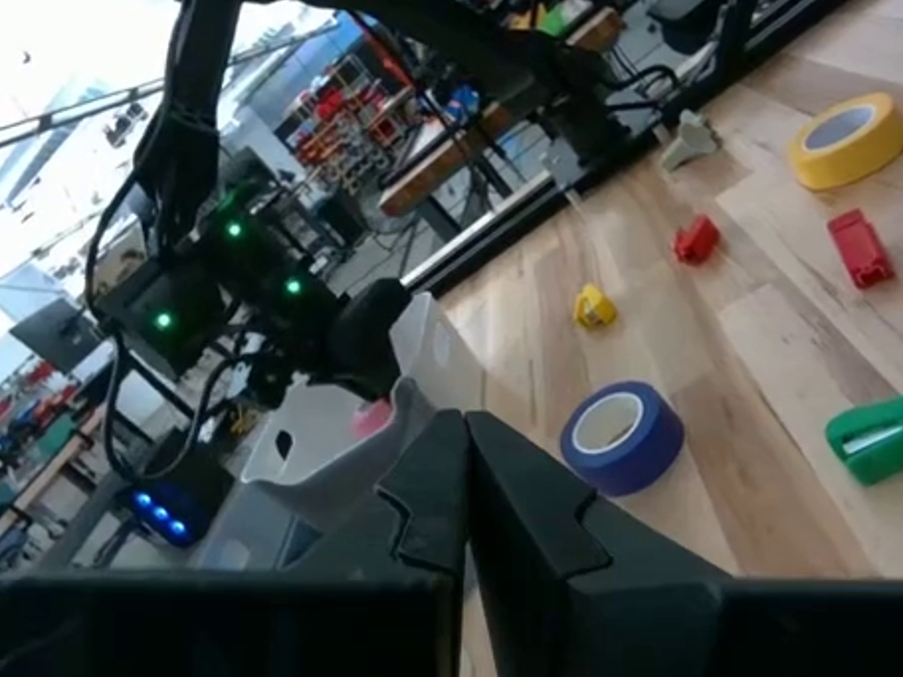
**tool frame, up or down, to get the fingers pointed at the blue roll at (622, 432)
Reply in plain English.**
Go down.

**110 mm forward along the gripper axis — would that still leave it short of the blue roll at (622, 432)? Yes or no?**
Yes.

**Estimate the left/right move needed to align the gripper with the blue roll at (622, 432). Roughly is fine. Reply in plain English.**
Should be 106 mm to the right.

